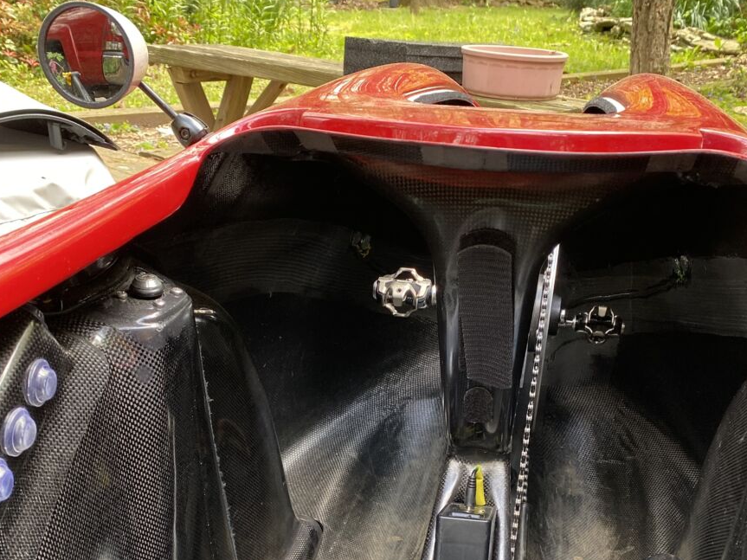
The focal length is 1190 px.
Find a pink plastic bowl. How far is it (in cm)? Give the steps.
Pixel: (512, 71)
Opposite edges: (462, 67), (561, 74)
Size in the image = √((561 - 462)² + (74 - 67)²) = 99 px
Real size ≈ 25.9 cm
Distance from the camera = focal length · real size / size in the image = 1190 · 25.9 / 99 = 311.3 cm
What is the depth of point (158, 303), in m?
1.632
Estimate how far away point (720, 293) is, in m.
1.993
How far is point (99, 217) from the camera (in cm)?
153.8
